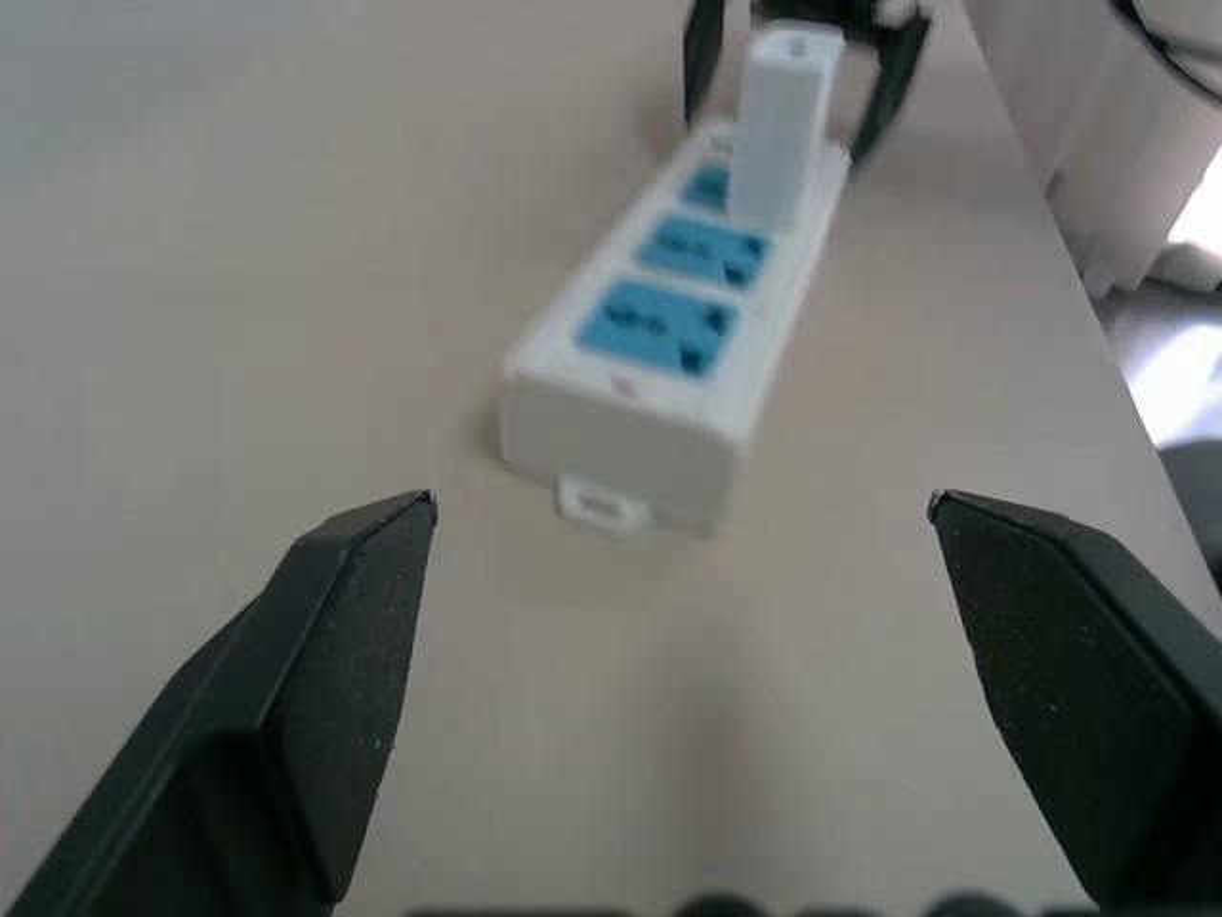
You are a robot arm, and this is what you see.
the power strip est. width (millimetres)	59
